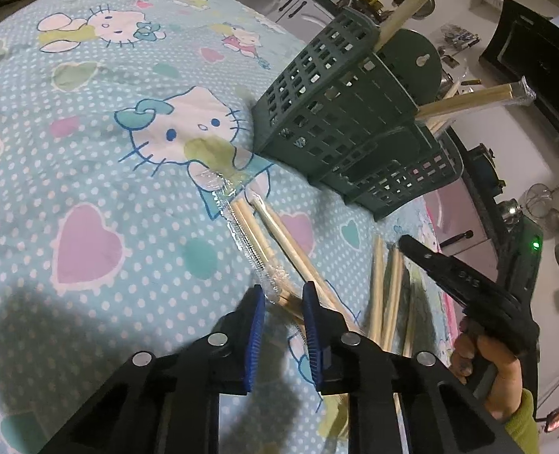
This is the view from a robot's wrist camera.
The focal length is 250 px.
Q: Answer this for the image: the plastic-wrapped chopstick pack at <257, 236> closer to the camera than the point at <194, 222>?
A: no
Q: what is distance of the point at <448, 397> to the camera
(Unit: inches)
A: around 1.7 in
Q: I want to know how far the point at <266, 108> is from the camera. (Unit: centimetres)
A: around 17.7 cm
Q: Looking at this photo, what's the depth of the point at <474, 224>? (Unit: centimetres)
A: around 48.3 cm
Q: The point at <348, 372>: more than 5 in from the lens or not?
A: no
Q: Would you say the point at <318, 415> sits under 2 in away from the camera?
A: no
